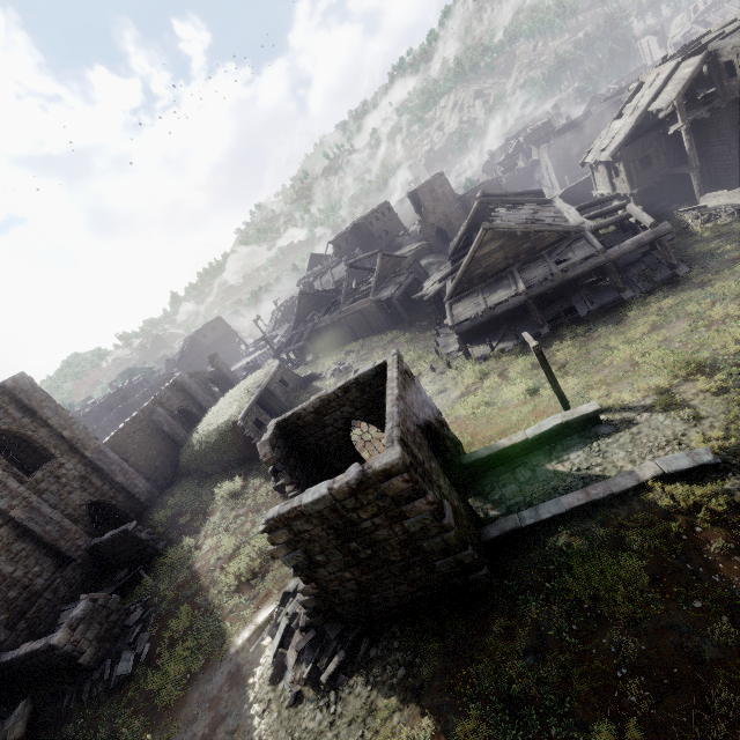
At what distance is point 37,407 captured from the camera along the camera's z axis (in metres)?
21.3

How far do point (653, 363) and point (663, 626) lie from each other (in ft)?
31.2

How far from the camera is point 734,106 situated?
879 inches

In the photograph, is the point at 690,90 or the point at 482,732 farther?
the point at 690,90

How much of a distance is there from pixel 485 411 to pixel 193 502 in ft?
59.0

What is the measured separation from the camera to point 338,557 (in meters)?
9.63

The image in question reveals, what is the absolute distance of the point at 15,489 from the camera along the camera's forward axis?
18.6 meters

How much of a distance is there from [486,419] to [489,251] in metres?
10.9

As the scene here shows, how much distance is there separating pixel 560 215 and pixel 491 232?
249 inches

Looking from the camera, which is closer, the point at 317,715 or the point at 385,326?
the point at 317,715

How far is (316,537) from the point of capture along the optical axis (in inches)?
367

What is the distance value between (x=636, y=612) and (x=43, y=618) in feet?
78.6

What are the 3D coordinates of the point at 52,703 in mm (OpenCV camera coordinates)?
(-11721, 12319, 13664)

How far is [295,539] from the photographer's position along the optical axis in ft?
30.9

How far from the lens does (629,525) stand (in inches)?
340

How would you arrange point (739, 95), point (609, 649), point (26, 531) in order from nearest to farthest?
point (609, 649), point (26, 531), point (739, 95)

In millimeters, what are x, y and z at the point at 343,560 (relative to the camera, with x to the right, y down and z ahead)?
(-679, 4964, 9656)

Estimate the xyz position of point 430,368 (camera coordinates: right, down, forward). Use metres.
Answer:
(4.02, -0.11, 24.48)

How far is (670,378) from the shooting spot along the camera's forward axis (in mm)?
12359

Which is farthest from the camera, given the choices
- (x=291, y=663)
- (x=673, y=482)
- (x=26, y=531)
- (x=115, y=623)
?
(x=26, y=531)

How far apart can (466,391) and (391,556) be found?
41.3 ft

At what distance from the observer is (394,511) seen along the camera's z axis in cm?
878
